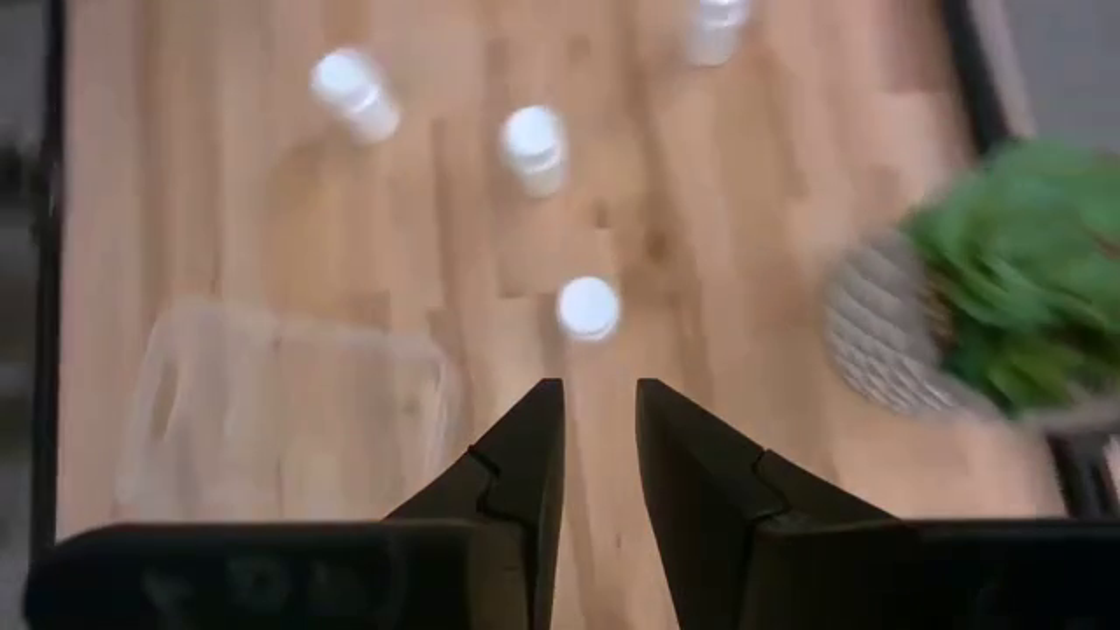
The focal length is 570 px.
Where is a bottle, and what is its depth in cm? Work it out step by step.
Pixel: (588, 307)
Endpoints: (557, 308), (620, 308)
Apparent span = 620 - 557 = 63 px
Actual span ≈ 4.4 cm
Depth = focal length · actual span / apparent span = 570 · 4.4 / 63 = 39.8 cm
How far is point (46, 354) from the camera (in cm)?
45.1
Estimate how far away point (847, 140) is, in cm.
42.0
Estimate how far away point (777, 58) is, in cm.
43.5
